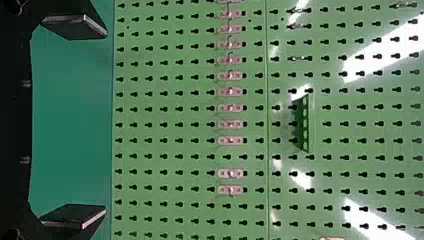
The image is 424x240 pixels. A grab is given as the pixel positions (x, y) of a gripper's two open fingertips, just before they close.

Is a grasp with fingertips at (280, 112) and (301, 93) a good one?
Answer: No

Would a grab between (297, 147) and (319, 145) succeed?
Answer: No

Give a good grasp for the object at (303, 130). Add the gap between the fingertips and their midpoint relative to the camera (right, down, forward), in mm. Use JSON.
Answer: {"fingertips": [[296, 133], [319, 116]], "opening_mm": 79, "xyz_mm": [263, 8, 597]}

